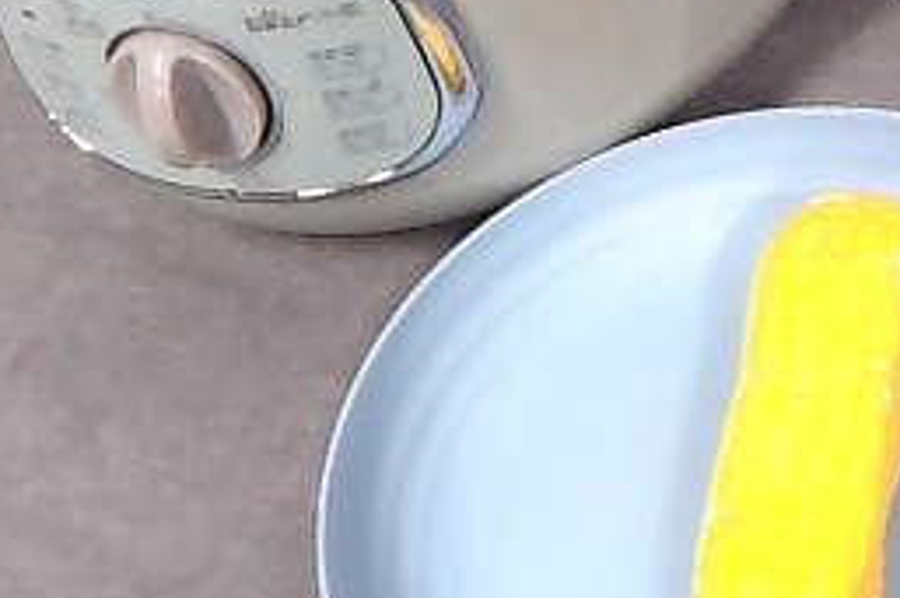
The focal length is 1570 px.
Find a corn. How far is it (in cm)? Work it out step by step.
Pixel: (852, 278)
Edges: (719, 461), (889, 499)
Apparent span = √((889 - 719)² + (499 - 461)²) = 174 px
Real span ≈ 3.5 cm
Distance from the camera = focal length · real span / apparent span = 1570 · 3.5 / 174 = 31.6 cm
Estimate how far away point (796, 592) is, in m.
0.314
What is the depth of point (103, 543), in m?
0.420
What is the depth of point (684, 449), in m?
0.372
